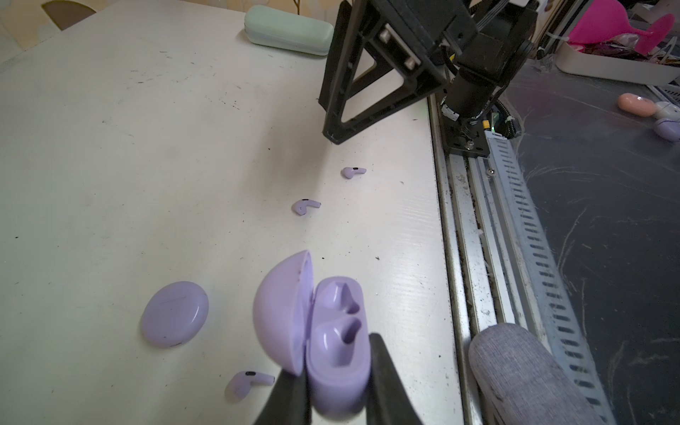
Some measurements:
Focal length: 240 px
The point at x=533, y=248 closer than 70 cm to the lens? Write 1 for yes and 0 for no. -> 1
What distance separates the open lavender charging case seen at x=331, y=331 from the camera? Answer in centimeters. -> Approximately 8.0 cm
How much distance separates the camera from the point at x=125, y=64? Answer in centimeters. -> Approximately 41.3 cm
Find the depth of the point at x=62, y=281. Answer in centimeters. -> Approximately 22.1 cm
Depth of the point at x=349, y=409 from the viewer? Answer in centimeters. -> Approximately 7.0 cm
